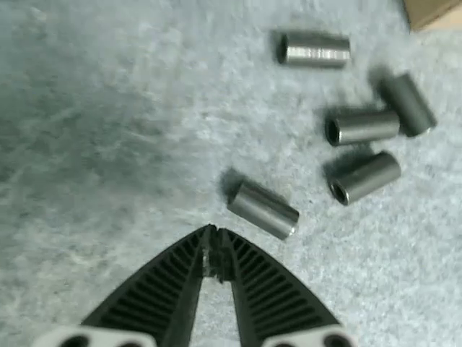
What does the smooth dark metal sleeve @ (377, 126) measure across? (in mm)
14 millimetres.
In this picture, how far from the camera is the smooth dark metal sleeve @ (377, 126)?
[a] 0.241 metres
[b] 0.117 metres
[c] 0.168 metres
c
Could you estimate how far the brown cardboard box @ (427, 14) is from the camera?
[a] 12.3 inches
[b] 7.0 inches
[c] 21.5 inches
b
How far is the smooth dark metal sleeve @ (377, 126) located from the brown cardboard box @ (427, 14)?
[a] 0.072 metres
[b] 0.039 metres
a
